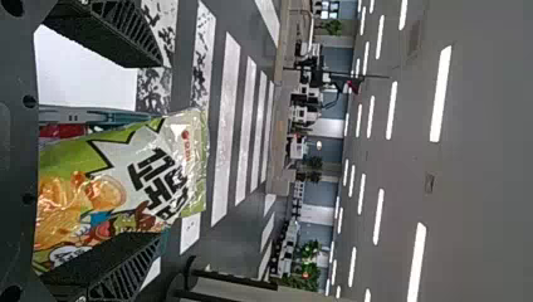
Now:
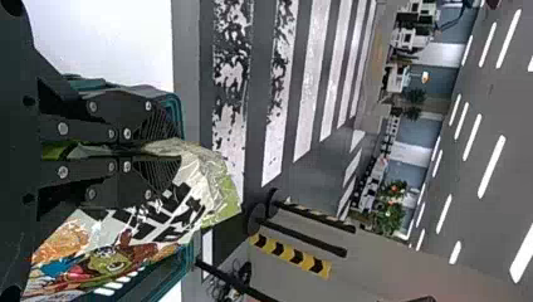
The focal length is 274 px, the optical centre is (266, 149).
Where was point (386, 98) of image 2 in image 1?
[291, 164]
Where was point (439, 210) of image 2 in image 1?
[348, 264]
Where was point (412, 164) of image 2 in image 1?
[320, 223]
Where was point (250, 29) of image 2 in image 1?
[168, 99]
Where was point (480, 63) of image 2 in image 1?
[357, 134]
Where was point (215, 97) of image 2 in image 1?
hidden
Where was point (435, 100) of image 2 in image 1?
[330, 164]
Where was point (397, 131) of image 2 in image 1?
[304, 194]
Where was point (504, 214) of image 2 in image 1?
[394, 255]
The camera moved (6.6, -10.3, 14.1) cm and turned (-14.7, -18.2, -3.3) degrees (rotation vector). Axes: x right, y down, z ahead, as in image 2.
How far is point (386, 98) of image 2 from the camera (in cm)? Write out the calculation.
Match in image 1: (291, 164)
Lens distortion: small
With the camera's turn undone = (291, 164) rotated by (14.7, 18.2, 3.3) degrees = (388, 95)
Disparity in y = 95 - 98 = -3 px, too small to triangulate
Estimated depth ≈ 880.7 cm
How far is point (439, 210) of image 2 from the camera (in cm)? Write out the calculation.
Match in image 1: (348, 264)
Lens distortion: small
With the camera's turn undone = (348, 264) rotated by (14.7, 18.2, 3.3) degrees = (440, 206)
Disparity in y = 206 - 210 = -4 px, too small to triangulate
Estimated depth ≈ 834.9 cm
